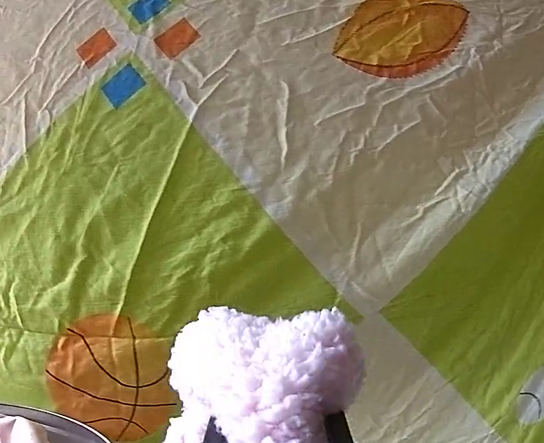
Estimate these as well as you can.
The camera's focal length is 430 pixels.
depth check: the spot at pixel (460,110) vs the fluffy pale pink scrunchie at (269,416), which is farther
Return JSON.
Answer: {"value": "spot at pixel (460,110)"}
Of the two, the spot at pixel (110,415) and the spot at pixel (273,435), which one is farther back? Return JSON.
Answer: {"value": "spot at pixel (110,415)"}
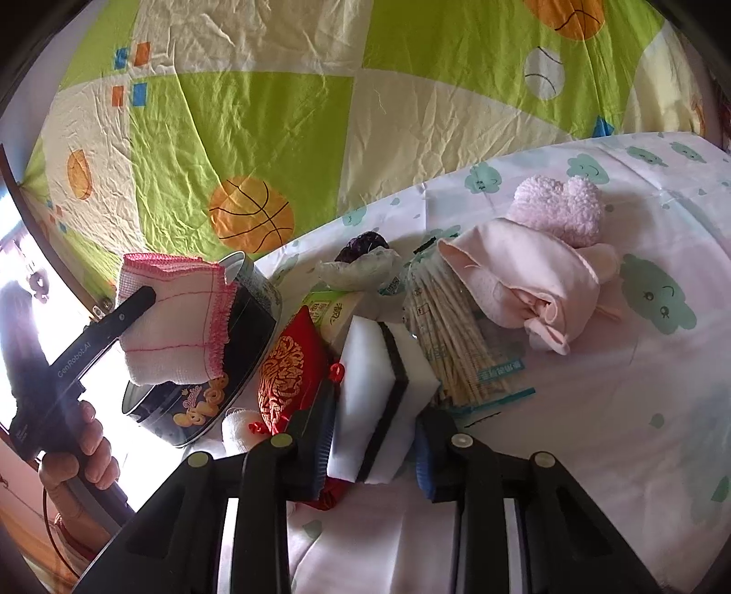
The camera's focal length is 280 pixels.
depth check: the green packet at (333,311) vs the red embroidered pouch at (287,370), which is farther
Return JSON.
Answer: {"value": "green packet"}
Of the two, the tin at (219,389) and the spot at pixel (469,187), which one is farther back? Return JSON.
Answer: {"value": "spot at pixel (469,187)"}
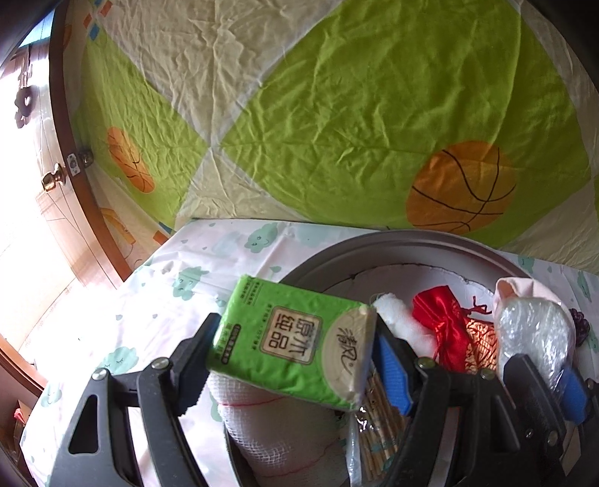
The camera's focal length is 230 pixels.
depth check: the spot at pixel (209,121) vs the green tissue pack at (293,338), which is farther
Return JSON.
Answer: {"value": "spot at pixel (209,121)"}
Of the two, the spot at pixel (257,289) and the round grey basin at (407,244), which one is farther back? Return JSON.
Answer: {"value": "round grey basin at (407,244)"}
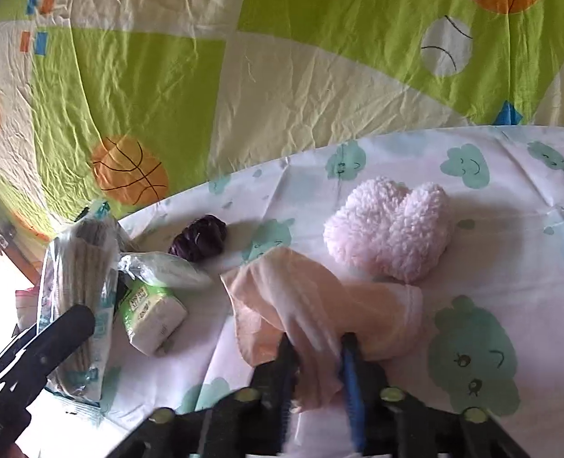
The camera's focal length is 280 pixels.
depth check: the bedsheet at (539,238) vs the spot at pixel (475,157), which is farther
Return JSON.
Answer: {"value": "spot at pixel (475,157)"}
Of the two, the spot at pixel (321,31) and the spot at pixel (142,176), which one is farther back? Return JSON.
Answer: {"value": "spot at pixel (142,176)"}
